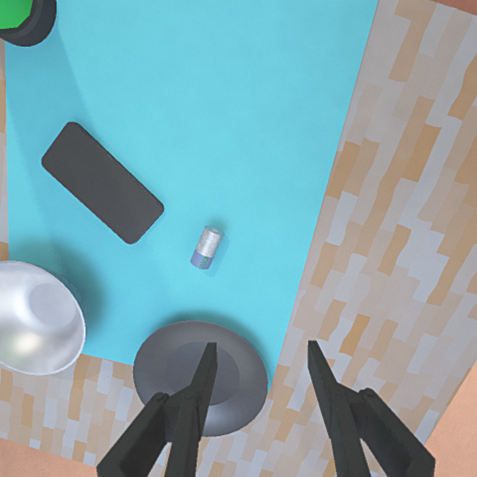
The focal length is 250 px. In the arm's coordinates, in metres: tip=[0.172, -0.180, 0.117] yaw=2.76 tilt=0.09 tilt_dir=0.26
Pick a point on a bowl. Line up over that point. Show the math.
Bowl: pixel (26, 316)
Spot straight below the gripper: (268, 270)
Gap right in the picture: about -0.353 m
Gap up in the picture: about -0.073 m
Picture right, in the arm's axes = (cos(yaw), sin(yaw)) = (cos(2.76), sin(2.76)) = (-0.928, 0.372)
Picture up, in the arm's axes = (-sin(yaw), cos(yaw)) = (-0.372, -0.928)
Move = gap right * picture right + gap up * picture up = -0.353 * (-0.928, 0.372) + (-0.073) * (-0.372, -0.928) = (0.355, -0.064) m
New position = tip + move = (0.172, -0.180) + (0.355, -0.064) = (0.527, -0.244) m
Distance to move = sqrt(0.355^2 + (-0.064)^2) = 0.361 m
Lined up to begin with (within 0.02 m)? 0.361 >= 0.02, so no
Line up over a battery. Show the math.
Battery: pixel (207, 247)
Spot straight below the gripper: (268, 270)
Gap right in the picture: about -0.073 m
Gap up in the picture: about 0.037 m
Picture right, in the arm's axes = (cos(yaw), sin(yaw)) = (cos(2.76), sin(2.76)) = (-0.928, 0.372)
Picture up, in the arm's axes = (-sin(yaw), cos(yaw)) = (-0.372, -0.928)
Move = gap right * picture right + gap up * picture up = -0.073 * (-0.928, 0.372) + 0.037 * (-0.372, -0.928) = (0.054, -0.061) m
New position = tip + move = (0.172, -0.180) + (0.054, -0.061) = (0.226, -0.241) m
Distance to move = sqrt(0.054^2 + (-0.061)^2) = 0.081 m
Lined up to begin with (within 0.02 m)? 0.081 >= 0.02, so no
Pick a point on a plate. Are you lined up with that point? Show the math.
Plate: pixel (179, 363)
Spot straight below the gripper: (268, 270)
Gap right in the picture: about -0.132 m
Gap up in the picture: about -0.144 m
Picture right, in the arm's axes = (cos(yaw), sin(yaw)) = (cos(2.76), sin(2.76)) = (-0.928, 0.372)
Picture up, in the arm's axes = (-sin(yaw), cos(yaw)) = (-0.372, -0.928)
Move = gap right * picture right + gap up * picture up = -0.132 * (-0.928, 0.372) + (-0.144) * (-0.372, -0.928) = (0.176, 0.085) m
New position = tip + move = (0.172, -0.180) + (0.176, 0.085) = (0.348, -0.095) m
Distance to move = sqrt(0.176^2 + 0.085^2) = 0.195 m
Lined up (within 0.02 m)? 0.195 >= 0.02, so no
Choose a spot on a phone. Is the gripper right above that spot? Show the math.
Phone: pixel (101, 183)
Spot straight below the gripper: (268, 270)
Gap right in the picture: about -0.207 m
Gap up in the picture: about 0.115 m
Picture right, in the arm's axes = (cos(yaw), sin(yaw)) = (cos(2.76), sin(2.76)) = (-0.928, 0.372)
Picture up, in the arm's axes = (-sin(yaw), cos(yaw)) = (-0.372, -0.928)
Move = gap right * picture right + gap up * picture up = -0.207 * (-0.928, 0.372) + 0.115 * (-0.372, -0.928) = (0.149, -0.184) m
New position = tip + move = (0.172, -0.180) + (0.149, -0.184) = (0.321, -0.364) m
Distance to move = sqrt(0.149^2 + (-0.184)^2) = 0.237 m
Lined up (within 0.02 m)? 0.237 >= 0.02, so no
